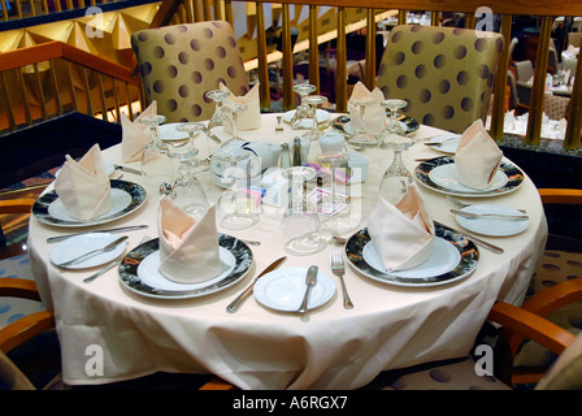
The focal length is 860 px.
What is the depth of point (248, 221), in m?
2.118
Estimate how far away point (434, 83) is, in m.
2.961
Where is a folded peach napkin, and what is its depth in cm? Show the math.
Pixel: (402, 230)
Endpoints: (396, 271), (411, 183)
Apparent size = √((411 - 396)² + (271 - 183)²) = 89 px
Physical size ≈ 19.1 cm
Depth = focal length · physical size / apparent size = 860 · 19.1 / 89 = 184.6 cm
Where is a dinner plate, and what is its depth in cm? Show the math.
Pixel: (166, 289)
Endpoints: (120, 277), (251, 264)
Apparent size = √((251 - 120)² + (277 - 264)²) = 132 px
Physical size ≈ 28.7 cm
Depth = focal length · physical size / apparent size = 860 · 28.7 / 132 = 187.0 cm
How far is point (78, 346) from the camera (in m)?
1.917
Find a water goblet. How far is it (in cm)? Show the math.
Pixel: (300, 216)
Endpoints: (296, 167), (303, 254)
Apparent size = √((303 - 296)² + (254 - 167)²) = 87 px
Physical size ≈ 20.1 cm
Depth = focal length · physical size / apparent size = 860 · 20.1 / 87 = 198.7 cm
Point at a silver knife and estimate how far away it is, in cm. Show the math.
Pixel: (108, 230)
Endpoints: (47, 239), (147, 225)
Apparent size = √((147 - 47)² + (239 - 225)²) = 101 px
Physical size ≈ 24.0 cm
Depth = focal length · physical size / apparent size = 860 · 24.0 / 101 = 204.4 cm
